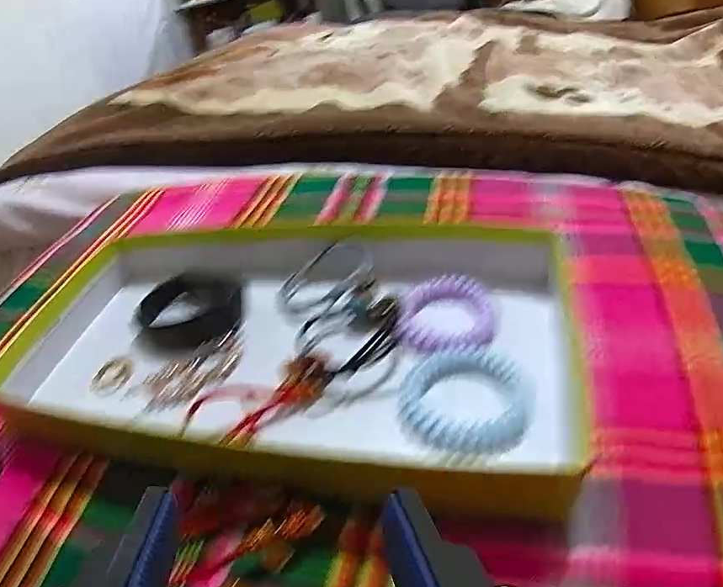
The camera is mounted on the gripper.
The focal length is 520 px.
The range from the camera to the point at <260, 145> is 58 cm.
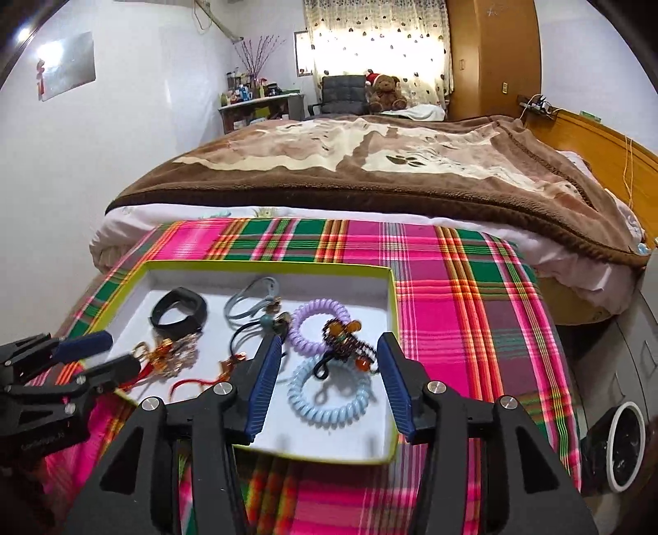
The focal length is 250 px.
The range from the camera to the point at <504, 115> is 119 cm.
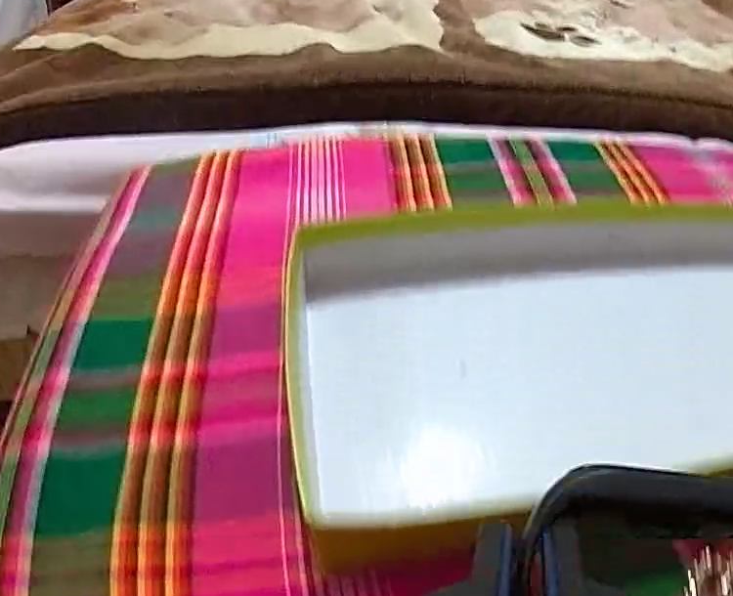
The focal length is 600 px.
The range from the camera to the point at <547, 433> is 21 cm.
